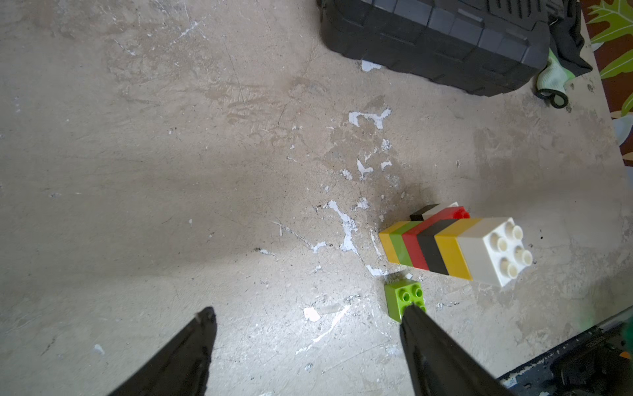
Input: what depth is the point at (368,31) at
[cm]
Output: 22 cm or so.
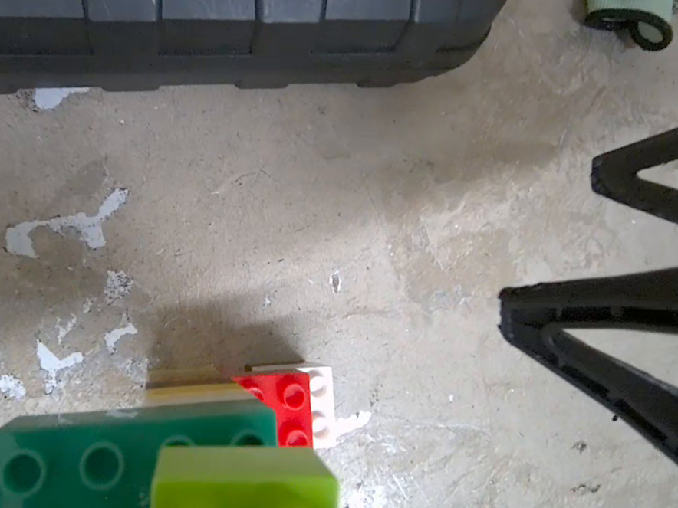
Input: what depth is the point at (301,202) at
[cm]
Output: 27 cm or so.
